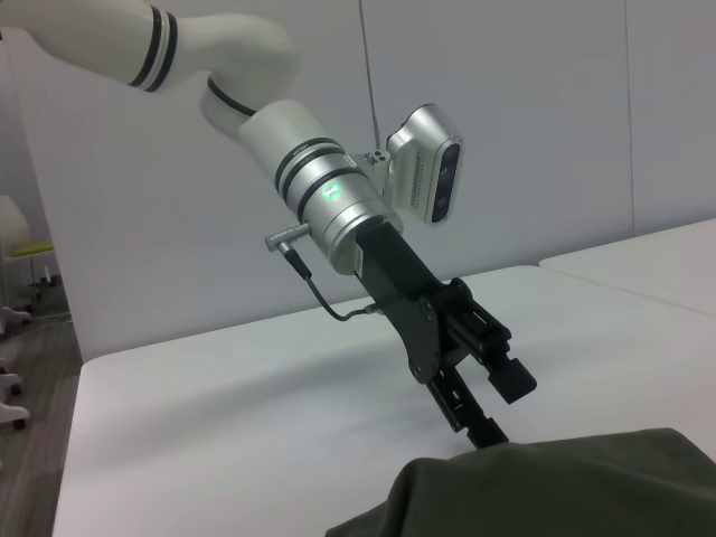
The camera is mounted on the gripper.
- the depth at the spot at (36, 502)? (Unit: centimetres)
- Approximately 195.0 centimetres.
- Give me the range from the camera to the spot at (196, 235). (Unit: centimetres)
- Roughly 80.8 centimetres.
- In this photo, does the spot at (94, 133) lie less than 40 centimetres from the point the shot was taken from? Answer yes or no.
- no
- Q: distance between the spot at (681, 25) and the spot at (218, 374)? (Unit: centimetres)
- Roughly 81.5 centimetres.
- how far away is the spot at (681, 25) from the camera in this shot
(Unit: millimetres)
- Maybe 985 millimetres.
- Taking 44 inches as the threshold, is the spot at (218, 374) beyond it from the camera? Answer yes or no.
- no
